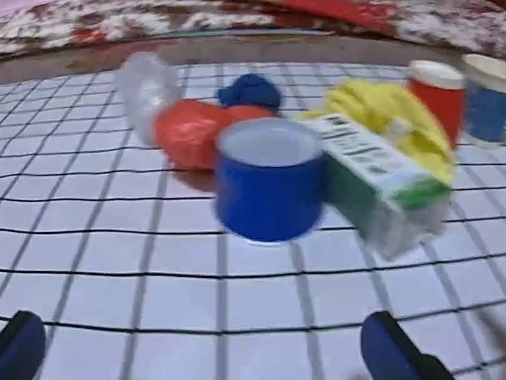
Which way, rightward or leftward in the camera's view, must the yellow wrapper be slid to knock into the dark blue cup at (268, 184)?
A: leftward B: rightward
A
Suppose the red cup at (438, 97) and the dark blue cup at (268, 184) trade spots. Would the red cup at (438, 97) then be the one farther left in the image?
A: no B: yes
B
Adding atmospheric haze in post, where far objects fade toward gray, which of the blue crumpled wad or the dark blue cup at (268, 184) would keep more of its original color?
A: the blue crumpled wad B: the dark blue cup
B
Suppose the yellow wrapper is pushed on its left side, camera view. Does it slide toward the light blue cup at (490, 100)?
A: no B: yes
B
